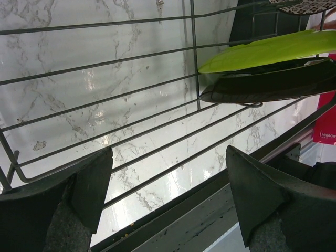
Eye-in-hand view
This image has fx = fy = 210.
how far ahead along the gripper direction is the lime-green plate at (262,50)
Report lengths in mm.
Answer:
78 mm
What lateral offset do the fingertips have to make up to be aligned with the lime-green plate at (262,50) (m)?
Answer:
right 0.079 m
